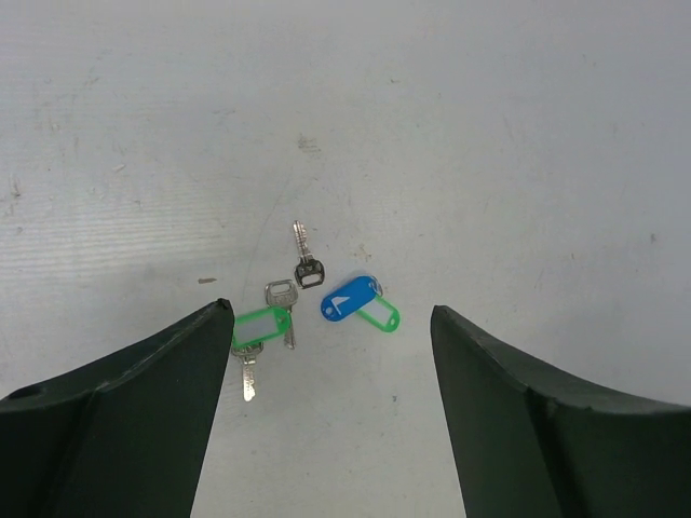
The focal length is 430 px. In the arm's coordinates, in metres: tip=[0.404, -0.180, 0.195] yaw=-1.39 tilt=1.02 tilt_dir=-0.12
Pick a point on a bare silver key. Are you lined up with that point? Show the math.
Bare silver key: at (283, 301)
Going straight down, the gripper lands at: (234, 300)
Offset right in the picture ≈ 0.036 m
Offset up in the picture ≈ -0.001 m
Picture right, in the arm's axes = (cos(yaw), sin(yaw)) = (cos(-1.39), sin(-1.39)) = (0.180, -0.984)
Picture up, in the arm's axes = (-sin(yaw), cos(yaw)) = (0.984, 0.180)
Move = offset right * picture right + offset up * picture up = 0.036 * (0.180, -0.984) + (-0.001) * (0.984, 0.180) = (0.005, -0.036) m
Goal = tip + move = (0.404, -0.180) + (0.005, -0.036) = (0.409, -0.216) m
Length of the move = sqrt(0.005^2 + (-0.036)^2) = 0.036 m
Lined up (within 0.02 m)? 0.036 >= 0.02, so no
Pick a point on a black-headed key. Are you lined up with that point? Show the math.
Black-headed key: at (306, 259)
Going straight down, the gripper lands at: (234, 300)
Offset right in the picture ≈ 0.054 m
Offset up in the picture ≈ 0.032 m
Picture right, in the arm's axes = (cos(yaw), sin(yaw)) = (cos(-1.39), sin(-1.39)) = (0.180, -0.984)
Picture up, in the arm's axes = (-sin(yaw), cos(yaw)) = (0.984, 0.180)
Move = offset right * picture right + offset up * picture up = 0.054 * (0.180, -0.984) + 0.032 * (0.984, 0.180) = (0.041, -0.047) m
Goal = tip + move = (0.404, -0.180) + (0.041, -0.047) = (0.445, -0.227) m
Length of the move = sqrt(0.041^2 + (-0.047)^2) = 0.062 m
Lined up (within 0.02 m)? 0.062 >= 0.02, so no
